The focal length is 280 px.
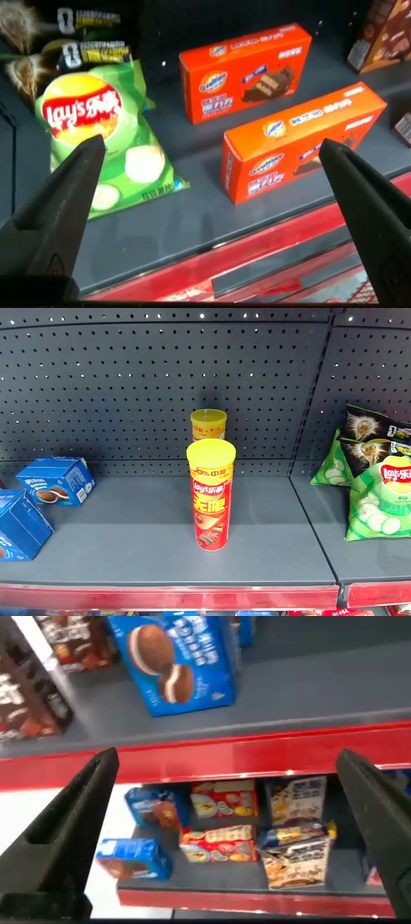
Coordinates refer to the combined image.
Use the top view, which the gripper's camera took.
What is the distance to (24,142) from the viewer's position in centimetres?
41.5

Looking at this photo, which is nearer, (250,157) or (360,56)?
(250,157)

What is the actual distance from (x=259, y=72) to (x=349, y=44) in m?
0.245

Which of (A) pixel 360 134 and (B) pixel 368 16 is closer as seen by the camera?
(A) pixel 360 134

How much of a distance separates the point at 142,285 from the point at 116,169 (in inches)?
5.23

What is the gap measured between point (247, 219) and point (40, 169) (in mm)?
294

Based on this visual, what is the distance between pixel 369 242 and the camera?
9.1 cm

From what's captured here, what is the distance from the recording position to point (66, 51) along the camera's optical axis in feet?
0.918

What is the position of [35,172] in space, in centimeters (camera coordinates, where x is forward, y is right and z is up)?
(38.6, -24.1, -2.6)

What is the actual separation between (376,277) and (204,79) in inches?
12.48

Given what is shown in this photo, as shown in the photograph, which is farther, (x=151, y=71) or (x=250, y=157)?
(x=151, y=71)

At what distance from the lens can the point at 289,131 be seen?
289mm

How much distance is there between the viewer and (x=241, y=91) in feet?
1.369

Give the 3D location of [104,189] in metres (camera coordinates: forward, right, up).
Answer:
(0.308, -0.112, -0.040)

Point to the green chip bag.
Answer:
[107,136]

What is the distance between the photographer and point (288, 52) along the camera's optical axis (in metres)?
0.393

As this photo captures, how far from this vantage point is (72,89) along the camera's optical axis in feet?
0.911

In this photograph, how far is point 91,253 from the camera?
32.4 centimetres
